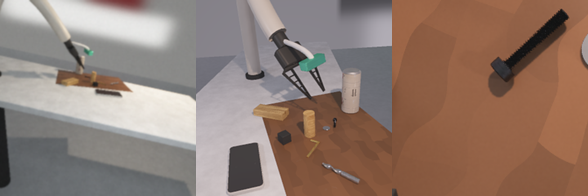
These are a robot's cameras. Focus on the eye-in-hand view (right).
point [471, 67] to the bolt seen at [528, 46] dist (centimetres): 3.0
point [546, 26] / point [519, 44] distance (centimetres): 1.7
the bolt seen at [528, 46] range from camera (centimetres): 16.9
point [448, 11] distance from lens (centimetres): 19.1
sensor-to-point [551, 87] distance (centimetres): 17.1
